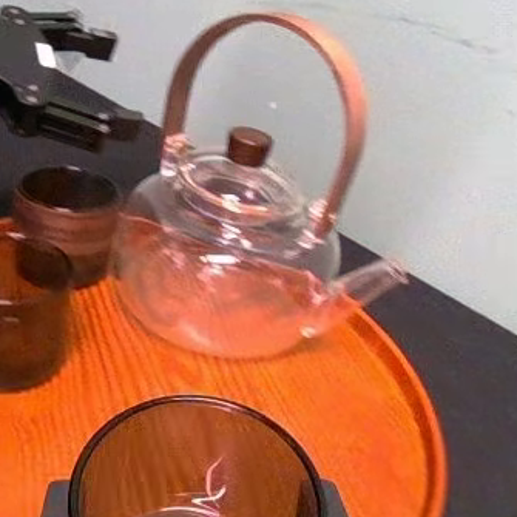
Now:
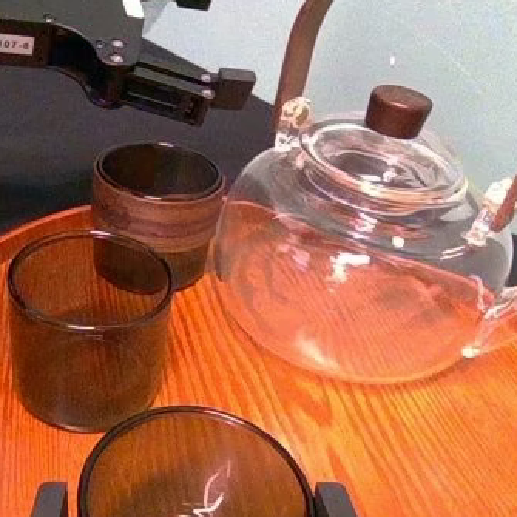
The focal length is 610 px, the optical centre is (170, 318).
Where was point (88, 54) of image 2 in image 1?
[9, 95]
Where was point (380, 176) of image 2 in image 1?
[238, 196]
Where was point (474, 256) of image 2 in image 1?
[307, 256]
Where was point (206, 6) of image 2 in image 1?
[107, 58]
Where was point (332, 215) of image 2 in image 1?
[204, 226]
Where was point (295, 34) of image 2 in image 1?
[174, 86]
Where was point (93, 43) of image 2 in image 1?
[12, 86]
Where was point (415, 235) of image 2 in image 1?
[265, 240]
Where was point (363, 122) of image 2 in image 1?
[225, 154]
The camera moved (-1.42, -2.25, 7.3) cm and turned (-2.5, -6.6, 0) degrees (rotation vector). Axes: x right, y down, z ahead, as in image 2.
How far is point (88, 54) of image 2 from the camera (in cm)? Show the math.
In image 1: (9, 95)
Lens distortion: small
Corrected for the turn = (9, 95) rotated by (2.5, 6.6, 0) degrees = (80, 70)
Shift in y = 70 - 54 = 16 px
Pixels from centre = 70 - 318 = -248 px
Depth = (focal length · move down - pixels from centre · move ahead) / shift = (610 · (-2.25) - (-248) · 7.3) / 16 = (-1372.5 - (-1810.4)) / 16 = 437.9 / 16 = 27.4 cm
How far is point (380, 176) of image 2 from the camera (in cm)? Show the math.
In image 1: (238, 196)
Lens distortion: small
Corrected for the turn = (238, 196) rotated by (2.5, 6.6, 0) degrees = (311, 165)
Shift in x = 311 - 380 = -69 px
Pixels from centre = 311 - 170 = 141 px
Depth = (focal length · move right - pixels from centre · move ahead) / shift = (610 · (-1.42) - 141 · 7.3) / (-69) = (-866.2 - 1029.3) / (-69) = -1895.5 / (-69) = 27.5 cm
